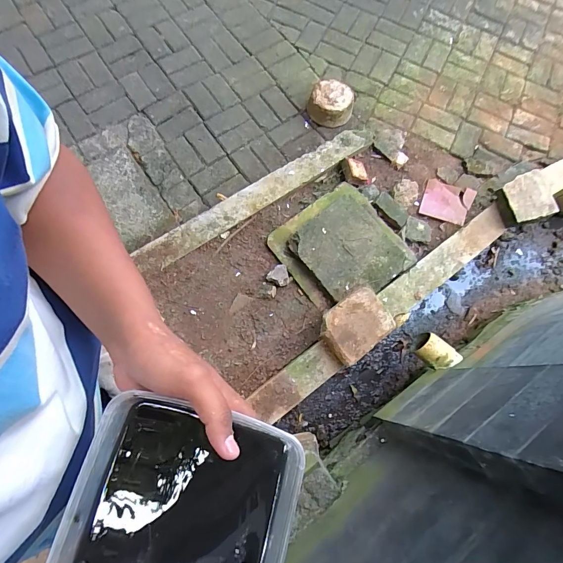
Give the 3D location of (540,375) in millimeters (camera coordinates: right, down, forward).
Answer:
(608, 221, 828)

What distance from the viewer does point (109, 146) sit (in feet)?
5.176

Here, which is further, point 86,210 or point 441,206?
point 441,206

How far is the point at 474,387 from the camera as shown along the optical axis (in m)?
1.015

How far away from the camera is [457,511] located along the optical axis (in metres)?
0.727

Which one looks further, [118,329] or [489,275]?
[489,275]

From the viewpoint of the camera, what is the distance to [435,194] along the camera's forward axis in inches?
65.54

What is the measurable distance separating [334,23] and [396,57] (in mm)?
408

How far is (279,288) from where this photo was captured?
4.756 ft

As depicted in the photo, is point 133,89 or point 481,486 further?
point 133,89

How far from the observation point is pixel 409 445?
1149 millimetres

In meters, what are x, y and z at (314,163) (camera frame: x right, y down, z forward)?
(0.153, -0.544, 1.618)

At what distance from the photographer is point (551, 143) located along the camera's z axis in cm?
177.6

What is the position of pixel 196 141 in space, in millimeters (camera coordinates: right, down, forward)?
(-393, -649, 1632)

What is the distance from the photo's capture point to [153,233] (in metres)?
1.524

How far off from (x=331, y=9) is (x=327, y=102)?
837 millimetres

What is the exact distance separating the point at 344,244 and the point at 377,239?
0.141m

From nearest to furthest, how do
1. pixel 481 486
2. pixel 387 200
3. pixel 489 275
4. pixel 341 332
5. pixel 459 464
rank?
pixel 481 486 → pixel 459 464 → pixel 341 332 → pixel 387 200 → pixel 489 275

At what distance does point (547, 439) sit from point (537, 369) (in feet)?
1.032

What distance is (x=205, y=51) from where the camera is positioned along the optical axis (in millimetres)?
1750

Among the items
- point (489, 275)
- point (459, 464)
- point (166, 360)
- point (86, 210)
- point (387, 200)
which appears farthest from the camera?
point (489, 275)

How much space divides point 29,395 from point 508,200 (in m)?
1.723

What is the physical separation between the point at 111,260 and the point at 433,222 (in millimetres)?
1579
